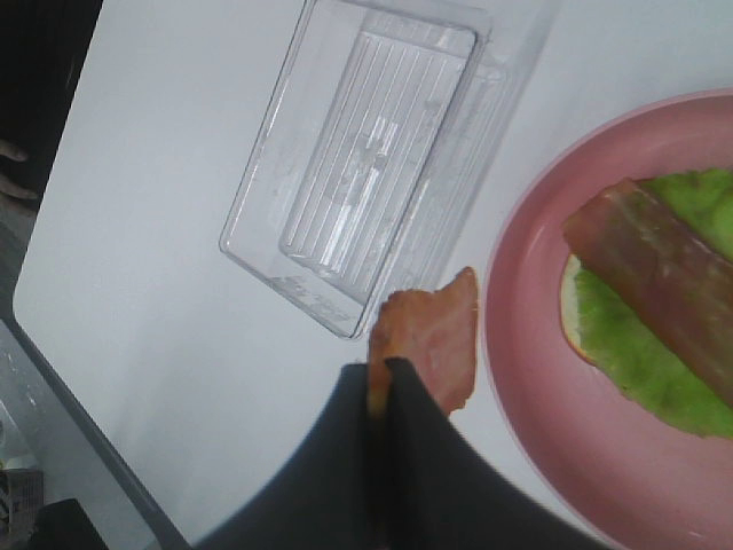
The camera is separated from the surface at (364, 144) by 38.4cm.
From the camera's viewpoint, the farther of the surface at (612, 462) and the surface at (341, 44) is the surface at (341, 44).
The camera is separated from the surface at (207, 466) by 45.5cm.
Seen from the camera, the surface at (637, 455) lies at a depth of 28.3cm.
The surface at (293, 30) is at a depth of 43.0cm.
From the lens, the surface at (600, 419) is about 29.5cm away.
